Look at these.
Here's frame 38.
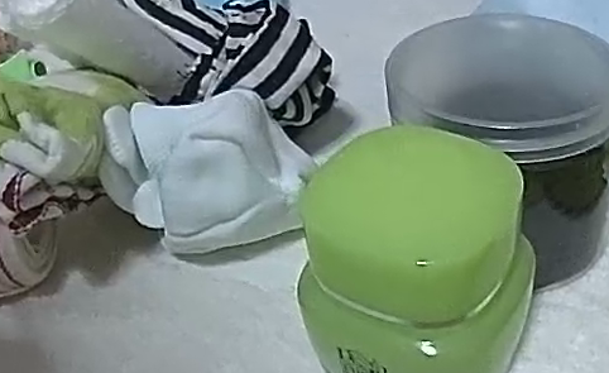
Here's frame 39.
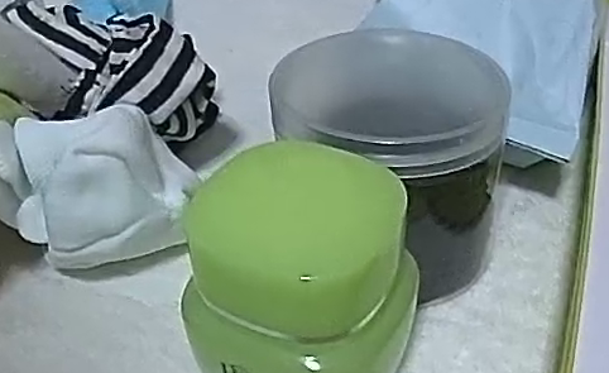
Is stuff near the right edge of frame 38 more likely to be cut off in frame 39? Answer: No.
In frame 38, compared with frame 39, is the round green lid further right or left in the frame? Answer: Right.
